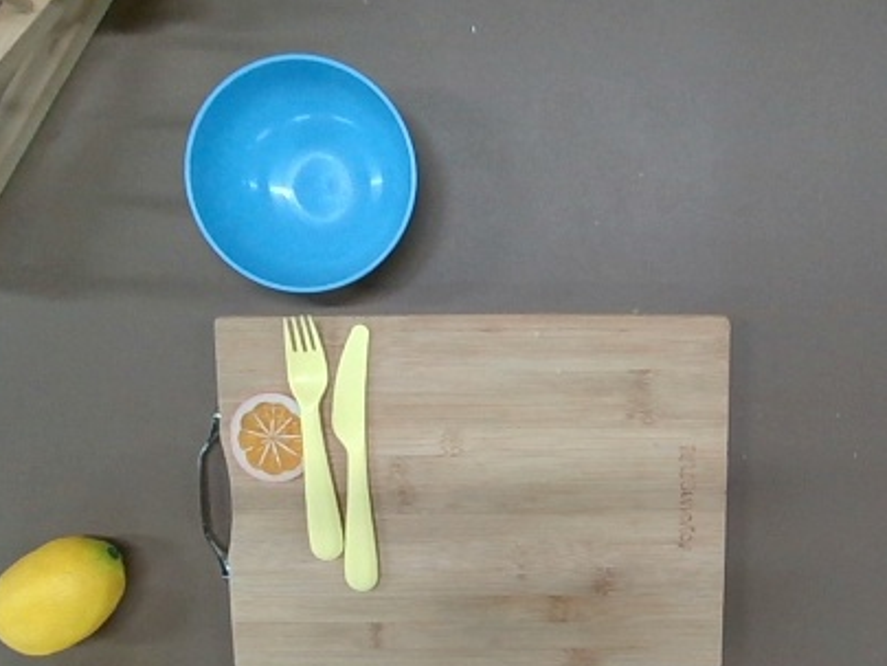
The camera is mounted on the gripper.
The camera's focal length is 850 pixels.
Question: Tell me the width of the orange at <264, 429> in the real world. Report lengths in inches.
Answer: about 1.8 inches

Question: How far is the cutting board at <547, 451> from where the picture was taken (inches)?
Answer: about 21.8 inches

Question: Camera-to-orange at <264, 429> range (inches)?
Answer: about 21.7 inches

